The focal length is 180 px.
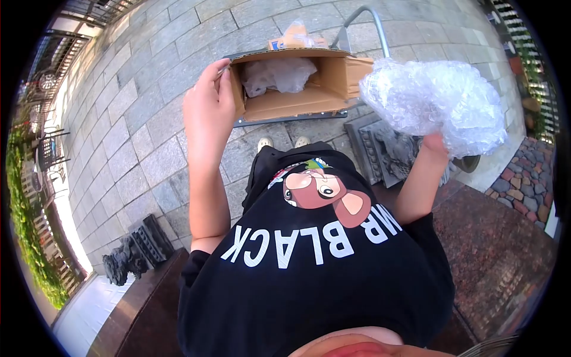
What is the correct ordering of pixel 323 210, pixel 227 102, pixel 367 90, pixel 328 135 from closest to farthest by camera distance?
pixel 367 90
pixel 227 102
pixel 323 210
pixel 328 135

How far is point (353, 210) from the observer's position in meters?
0.250

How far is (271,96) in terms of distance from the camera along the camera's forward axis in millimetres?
376

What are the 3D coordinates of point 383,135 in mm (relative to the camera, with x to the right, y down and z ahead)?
(573, -238, 966)

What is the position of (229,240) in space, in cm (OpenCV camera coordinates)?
(-8.3, 9.4, 24.6)

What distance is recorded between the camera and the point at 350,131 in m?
1.360

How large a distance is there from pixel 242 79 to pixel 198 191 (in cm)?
26.3

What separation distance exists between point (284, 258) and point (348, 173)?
0.289 m

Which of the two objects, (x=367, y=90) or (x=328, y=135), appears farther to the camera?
(x=328, y=135)

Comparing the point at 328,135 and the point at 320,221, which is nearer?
the point at 320,221

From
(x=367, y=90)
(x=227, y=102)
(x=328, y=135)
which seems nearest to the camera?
(x=367, y=90)

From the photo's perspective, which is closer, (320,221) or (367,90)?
(367,90)

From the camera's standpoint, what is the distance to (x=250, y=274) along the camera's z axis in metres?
0.199

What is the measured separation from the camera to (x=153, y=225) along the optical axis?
1.562 m

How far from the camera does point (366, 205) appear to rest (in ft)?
0.834

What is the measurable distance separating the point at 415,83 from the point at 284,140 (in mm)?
1333

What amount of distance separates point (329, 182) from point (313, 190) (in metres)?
0.038

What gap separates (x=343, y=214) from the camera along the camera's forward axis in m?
0.248

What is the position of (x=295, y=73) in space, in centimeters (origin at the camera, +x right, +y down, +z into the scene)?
(1.8, -23.0, 36.9)

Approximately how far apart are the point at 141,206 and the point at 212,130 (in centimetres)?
215.1

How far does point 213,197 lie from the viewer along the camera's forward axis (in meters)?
0.273

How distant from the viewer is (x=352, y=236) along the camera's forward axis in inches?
8.37

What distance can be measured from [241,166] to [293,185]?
126.0 cm
